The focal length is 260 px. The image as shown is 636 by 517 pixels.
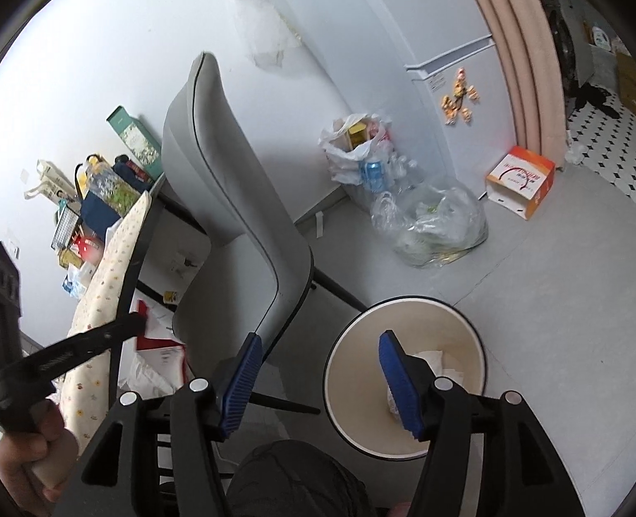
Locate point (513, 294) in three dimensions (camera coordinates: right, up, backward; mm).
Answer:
(599, -101, -602)

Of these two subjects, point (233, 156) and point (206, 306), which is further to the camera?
point (206, 306)

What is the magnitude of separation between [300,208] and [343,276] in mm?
455

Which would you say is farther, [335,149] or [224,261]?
[335,149]

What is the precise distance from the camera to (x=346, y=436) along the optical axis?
0.952 feet

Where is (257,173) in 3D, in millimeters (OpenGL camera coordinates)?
(-109, 152, -429)

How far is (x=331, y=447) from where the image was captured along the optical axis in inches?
25.44

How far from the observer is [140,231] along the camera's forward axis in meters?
0.413

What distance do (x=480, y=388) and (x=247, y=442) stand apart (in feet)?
3.067

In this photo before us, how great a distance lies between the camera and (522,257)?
25.06 inches

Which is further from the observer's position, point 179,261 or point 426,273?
point 179,261

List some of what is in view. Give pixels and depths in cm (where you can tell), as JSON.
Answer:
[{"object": "white tissue", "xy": [432, 359]}, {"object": "bin", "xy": [359, 384], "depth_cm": 42.6}]

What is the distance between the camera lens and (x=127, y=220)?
49.2cm

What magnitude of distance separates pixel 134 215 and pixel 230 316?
1.123 ft

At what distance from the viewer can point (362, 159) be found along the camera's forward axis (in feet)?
2.610

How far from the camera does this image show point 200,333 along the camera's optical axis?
1.907ft

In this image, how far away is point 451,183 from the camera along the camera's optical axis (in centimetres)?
62.7

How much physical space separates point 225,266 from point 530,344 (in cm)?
90.7
